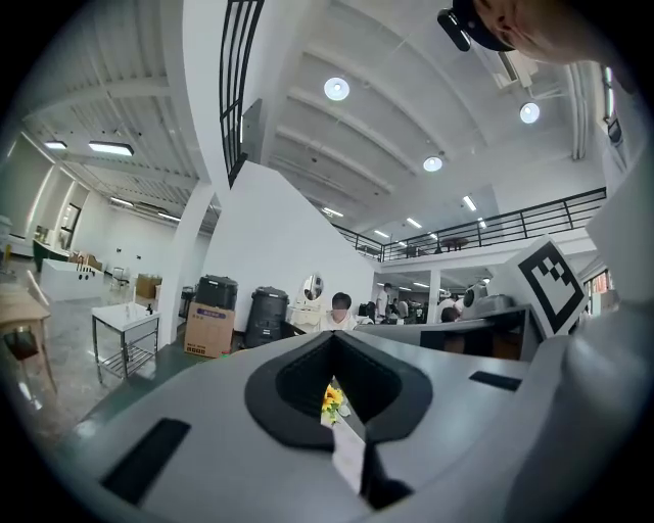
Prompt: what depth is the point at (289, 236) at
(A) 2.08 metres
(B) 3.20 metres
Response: B

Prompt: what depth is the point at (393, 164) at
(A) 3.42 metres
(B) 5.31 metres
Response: B

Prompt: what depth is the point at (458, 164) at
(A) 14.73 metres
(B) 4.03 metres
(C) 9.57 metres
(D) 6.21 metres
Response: B

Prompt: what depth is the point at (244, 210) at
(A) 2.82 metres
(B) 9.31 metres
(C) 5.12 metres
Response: A

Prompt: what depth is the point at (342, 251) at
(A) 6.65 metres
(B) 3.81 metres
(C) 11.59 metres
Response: B

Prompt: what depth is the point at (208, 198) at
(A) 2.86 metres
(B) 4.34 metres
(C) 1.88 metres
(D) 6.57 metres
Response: C

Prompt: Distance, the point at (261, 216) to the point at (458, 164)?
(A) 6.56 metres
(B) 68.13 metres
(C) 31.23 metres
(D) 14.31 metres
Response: A

